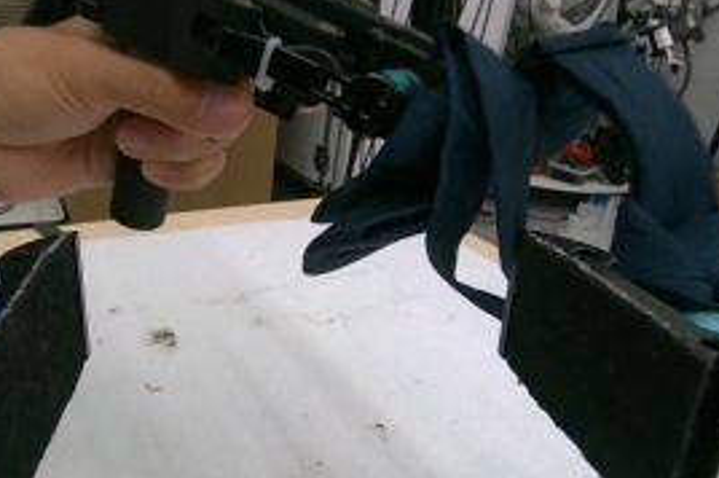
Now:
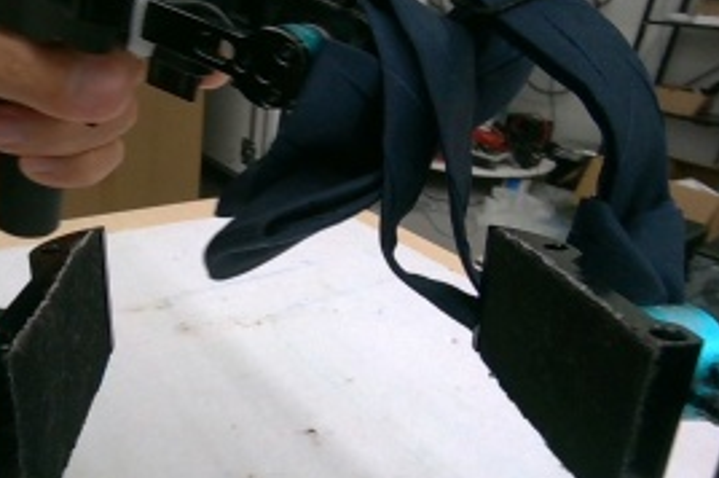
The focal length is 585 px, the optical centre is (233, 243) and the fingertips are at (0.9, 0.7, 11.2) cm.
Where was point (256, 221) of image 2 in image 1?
[354, 227]
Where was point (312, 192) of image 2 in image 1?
[400, 207]
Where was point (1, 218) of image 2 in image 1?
[116, 212]
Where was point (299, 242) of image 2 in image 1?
[381, 248]
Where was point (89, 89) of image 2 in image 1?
[216, 112]
